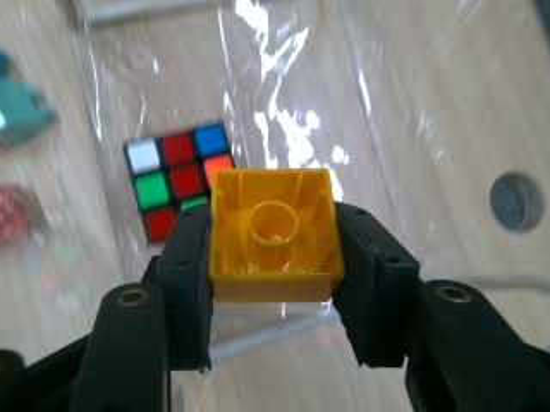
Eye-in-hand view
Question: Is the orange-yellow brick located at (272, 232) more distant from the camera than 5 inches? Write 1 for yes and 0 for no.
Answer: 0

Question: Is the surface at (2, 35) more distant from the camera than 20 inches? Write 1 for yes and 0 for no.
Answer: 0

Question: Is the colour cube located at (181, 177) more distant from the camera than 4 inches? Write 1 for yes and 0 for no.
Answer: 1

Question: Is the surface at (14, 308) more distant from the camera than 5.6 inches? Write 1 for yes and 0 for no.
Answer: 1

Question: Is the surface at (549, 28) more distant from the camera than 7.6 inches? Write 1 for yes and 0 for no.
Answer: 1

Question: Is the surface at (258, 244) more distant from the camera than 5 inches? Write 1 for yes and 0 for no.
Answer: 0

